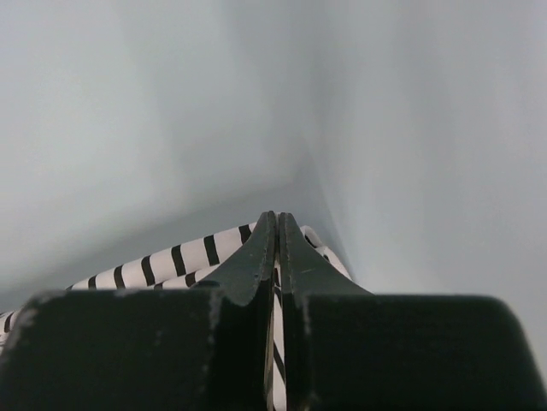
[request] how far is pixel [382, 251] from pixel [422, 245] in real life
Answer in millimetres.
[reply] About 21mm apart.
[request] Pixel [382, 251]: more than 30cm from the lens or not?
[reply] No
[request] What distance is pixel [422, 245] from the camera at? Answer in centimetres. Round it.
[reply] 18cm or so.
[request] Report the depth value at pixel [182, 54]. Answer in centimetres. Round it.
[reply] Around 20cm.
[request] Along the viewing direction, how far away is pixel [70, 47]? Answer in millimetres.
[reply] Around 223mm.
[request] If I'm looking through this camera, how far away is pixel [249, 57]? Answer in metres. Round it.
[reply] It's 0.19m away.
